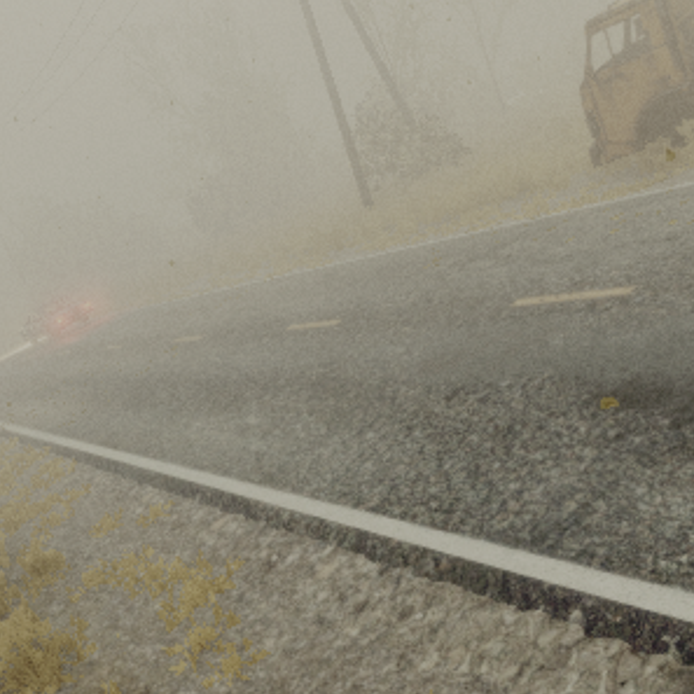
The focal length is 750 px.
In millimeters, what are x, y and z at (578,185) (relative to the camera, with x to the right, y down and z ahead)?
(4207, -2906, 14154)

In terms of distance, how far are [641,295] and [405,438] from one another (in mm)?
2650

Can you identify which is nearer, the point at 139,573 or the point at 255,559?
the point at 255,559

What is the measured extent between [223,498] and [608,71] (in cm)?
934

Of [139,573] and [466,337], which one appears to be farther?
[466,337]

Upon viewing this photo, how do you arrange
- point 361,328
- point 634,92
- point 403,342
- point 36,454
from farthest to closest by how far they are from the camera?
point 36,454 > point 634,92 > point 361,328 > point 403,342

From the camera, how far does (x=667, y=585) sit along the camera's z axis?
12.8 ft

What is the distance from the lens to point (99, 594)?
7122 mm

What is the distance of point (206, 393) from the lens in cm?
1135

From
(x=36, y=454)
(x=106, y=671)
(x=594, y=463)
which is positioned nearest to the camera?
(x=594, y=463)

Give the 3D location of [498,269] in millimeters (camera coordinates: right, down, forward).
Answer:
(2029, -1007, 10314)

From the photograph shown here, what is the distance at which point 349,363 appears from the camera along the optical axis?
945cm

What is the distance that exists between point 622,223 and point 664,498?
6.16 metres

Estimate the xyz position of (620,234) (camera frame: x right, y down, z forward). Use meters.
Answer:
(3.32, -1.34, 9.42)

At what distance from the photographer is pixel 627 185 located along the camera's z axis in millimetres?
12549

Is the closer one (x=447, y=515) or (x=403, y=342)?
(x=447, y=515)

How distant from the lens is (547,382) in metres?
6.50

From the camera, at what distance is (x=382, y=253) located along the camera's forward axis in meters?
15.8

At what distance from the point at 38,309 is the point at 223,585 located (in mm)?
26650

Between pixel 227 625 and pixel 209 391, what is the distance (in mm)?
6144

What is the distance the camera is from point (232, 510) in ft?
24.4

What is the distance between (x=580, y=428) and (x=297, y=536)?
2.51 metres
